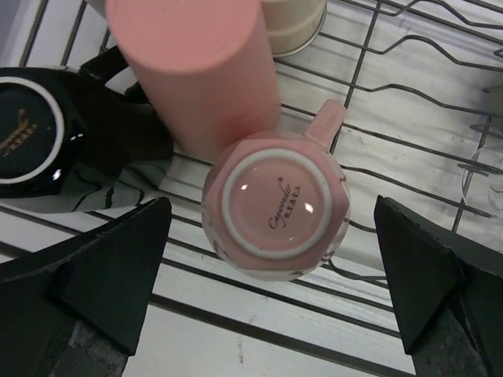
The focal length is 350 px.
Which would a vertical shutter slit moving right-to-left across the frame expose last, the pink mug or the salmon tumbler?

The salmon tumbler

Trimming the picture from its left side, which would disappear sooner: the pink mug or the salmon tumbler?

The salmon tumbler

